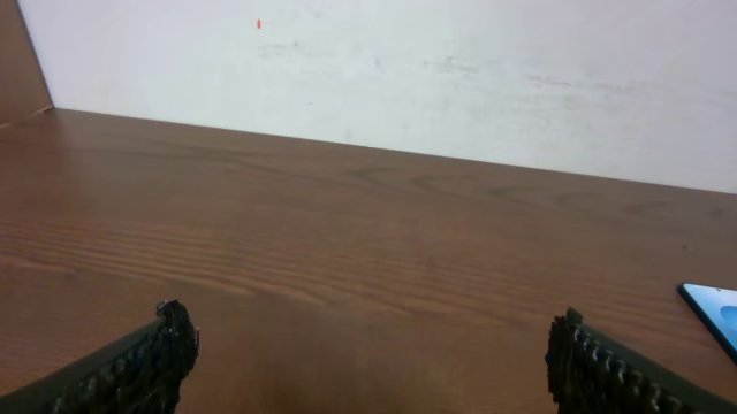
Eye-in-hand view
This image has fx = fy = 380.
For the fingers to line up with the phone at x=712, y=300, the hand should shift 33.8 cm right.
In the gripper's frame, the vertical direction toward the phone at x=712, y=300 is down.
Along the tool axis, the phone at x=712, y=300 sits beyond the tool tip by 21.9 cm.
